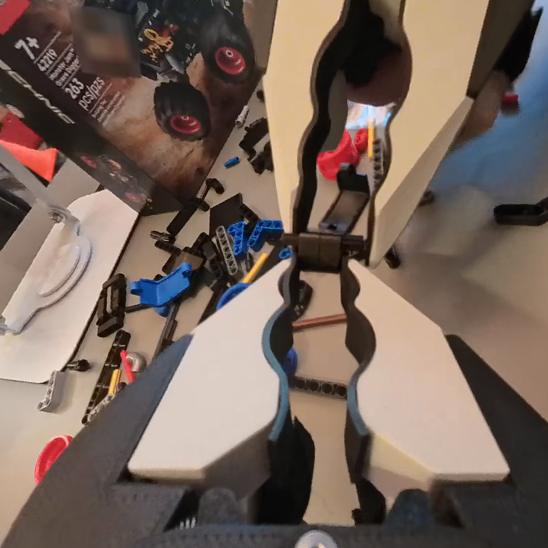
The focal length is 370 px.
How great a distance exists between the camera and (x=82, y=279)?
38.9 centimetres

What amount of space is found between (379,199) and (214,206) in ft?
0.726

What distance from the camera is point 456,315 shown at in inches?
6.65

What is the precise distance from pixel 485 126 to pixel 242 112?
285mm

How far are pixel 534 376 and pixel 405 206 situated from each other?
91 mm

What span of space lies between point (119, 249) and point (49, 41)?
16.7 cm

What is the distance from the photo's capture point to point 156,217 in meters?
0.380

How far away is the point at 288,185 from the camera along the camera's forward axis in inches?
5.54

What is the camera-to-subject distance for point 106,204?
0.449m

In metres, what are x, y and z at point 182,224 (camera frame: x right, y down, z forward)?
(-0.077, -0.042, 0.344)

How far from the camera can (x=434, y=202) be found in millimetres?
210

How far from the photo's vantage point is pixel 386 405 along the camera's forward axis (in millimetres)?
71

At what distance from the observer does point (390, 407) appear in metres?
0.070

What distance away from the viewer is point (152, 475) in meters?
0.064

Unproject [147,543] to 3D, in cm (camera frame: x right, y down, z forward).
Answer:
(-1.7, 3.7, 5.1)

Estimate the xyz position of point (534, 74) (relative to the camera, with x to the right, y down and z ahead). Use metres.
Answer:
(0.160, -0.121, 0.215)
